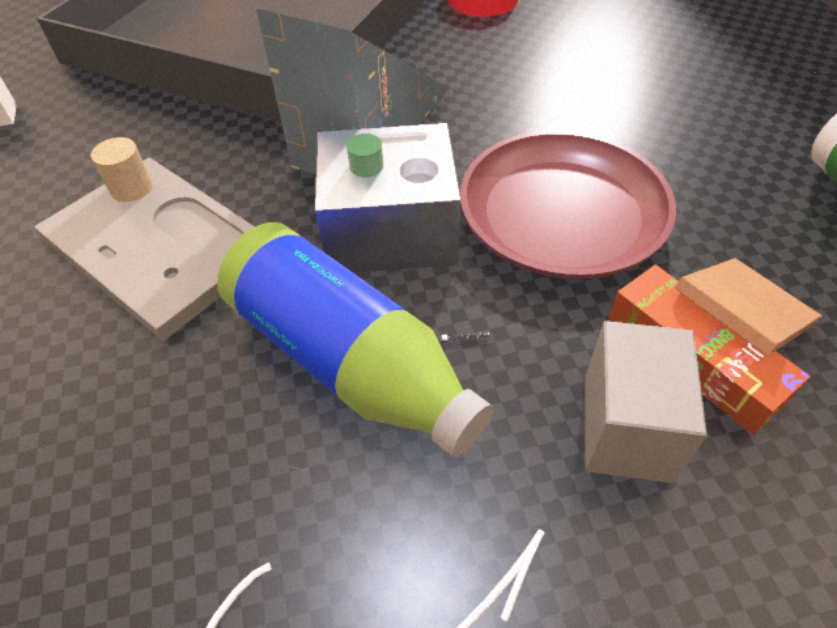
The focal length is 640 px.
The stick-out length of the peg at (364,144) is 1.6 centimetres.
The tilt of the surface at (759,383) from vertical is 90 degrees.
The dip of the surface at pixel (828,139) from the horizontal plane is 81 degrees.
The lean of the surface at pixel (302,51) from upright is 0 degrees.
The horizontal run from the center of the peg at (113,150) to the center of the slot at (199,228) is 6.8 centimetres.
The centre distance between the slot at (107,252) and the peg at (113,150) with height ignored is 6.0 centimetres.
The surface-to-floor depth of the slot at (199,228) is 0.4 centimetres.
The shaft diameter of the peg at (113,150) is 2.8 centimetres.
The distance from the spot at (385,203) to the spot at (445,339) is 8.4 centimetres.
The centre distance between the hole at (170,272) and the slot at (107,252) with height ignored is 4.8 centimetres.
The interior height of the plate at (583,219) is 1.4 centimetres.
